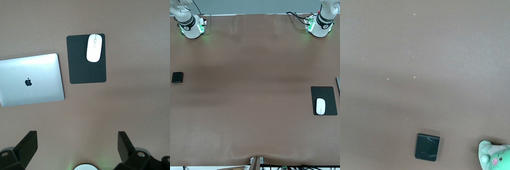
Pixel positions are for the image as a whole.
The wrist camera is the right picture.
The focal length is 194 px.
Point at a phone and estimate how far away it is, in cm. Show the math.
Location: (426, 147)
Edge pixels: (424, 160), (429, 134)
Size in pixels = sqrt((429 - 424)**2 + (160 - 134)**2) = 26 px
Real size ~ 8.8 cm
Depth = focal length * real size / size in pixels = 194 * 8.8 / 26 = 65.7 cm
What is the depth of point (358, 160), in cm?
66.9
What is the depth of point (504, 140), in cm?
60.7
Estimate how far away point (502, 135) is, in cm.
60.5
